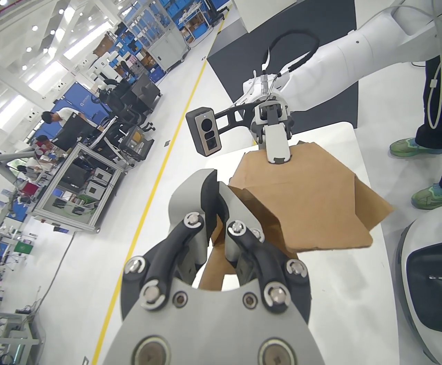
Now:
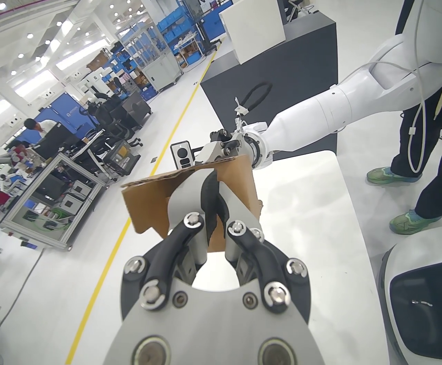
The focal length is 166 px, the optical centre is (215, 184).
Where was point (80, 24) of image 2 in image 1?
[82, 9]
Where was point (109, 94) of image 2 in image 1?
[118, 80]
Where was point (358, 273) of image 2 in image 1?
[370, 246]
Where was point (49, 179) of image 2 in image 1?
[72, 168]
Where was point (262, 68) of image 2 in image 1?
[272, 35]
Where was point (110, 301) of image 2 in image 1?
hidden
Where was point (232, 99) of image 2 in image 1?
[241, 72]
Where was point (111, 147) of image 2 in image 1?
[125, 133]
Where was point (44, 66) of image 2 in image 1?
[52, 57]
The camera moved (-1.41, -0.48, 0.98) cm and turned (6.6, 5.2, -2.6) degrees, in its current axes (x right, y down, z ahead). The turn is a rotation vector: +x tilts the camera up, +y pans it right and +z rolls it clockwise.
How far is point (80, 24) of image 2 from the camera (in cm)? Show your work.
Match in image 1: (82, 9)
Lens distortion: too large to triangulate
Depth by eye ≈ 556.2 cm
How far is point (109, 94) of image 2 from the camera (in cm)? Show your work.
Match in image 1: (118, 80)
Lens distortion: too large to triangulate
Depth by eye ≈ 396.6 cm
